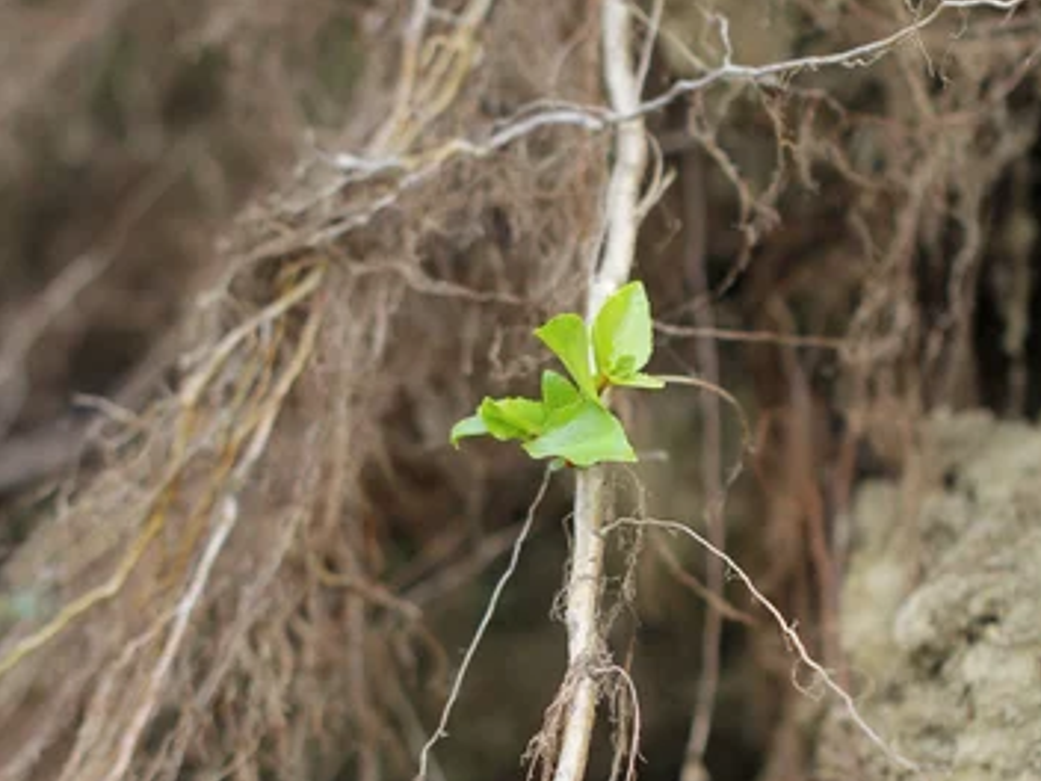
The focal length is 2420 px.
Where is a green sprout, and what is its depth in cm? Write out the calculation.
Location: (578, 389)
Endpoints: (521, 445), (649, 303)
Apparent size = √((649 − 521)² + (445 − 303)²) = 191 px
Physical size ≈ 4.7 cm
Distance from the camera = focal length × physical size ÷ apparent size = 2420 × 4.7 ÷ 191 = 59.5 cm
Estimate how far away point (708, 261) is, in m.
0.811
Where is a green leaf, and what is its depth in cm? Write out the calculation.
Location: (584, 436)
Endpoints: (524, 445), (625, 436)
Apparent size = √((625 − 524)² + (445 − 436)²) = 101 px
Physical size ≈ 2.5 cm
Distance from the camera = focal length × physical size ÷ apparent size = 2420 × 2.5 ÷ 101 = 59.9 cm
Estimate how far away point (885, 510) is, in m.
0.770
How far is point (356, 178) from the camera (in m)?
0.698
